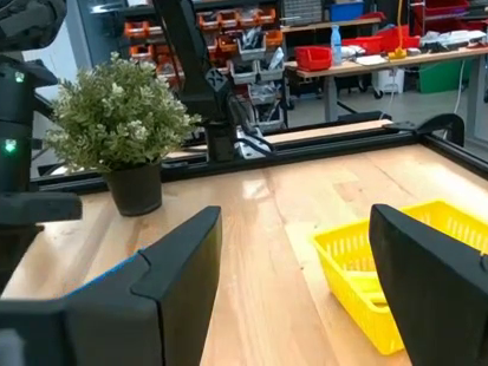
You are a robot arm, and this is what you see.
For this image, determine the depth of the plant at pixel (123, 122).
Options: 48.5 cm | 79.0 cm | 29.8 cm
=> 48.5 cm
Project the fingertip-to-yellow basket at pixel (342, 243) vector onto the approach axis: how long is it?
Options: 15.1 cm | 21.2 cm
=> 21.2 cm
how much to move the arm left or right and up or down so it lines up with the yellow basket at pixel (342, 243)
Options: 6.8 cm to the left, 15.0 cm up | 6.8 cm to the right, 15.0 cm up | 6.8 cm to the right, 15.0 cm down | 6.8 cm to the left, 15.0 cm down
=> 6.8 cm to the right, 15.0 cm down
Would you say the plant at pixel (123, 122) is left or right of the gripper?
Options: left | right
=> left
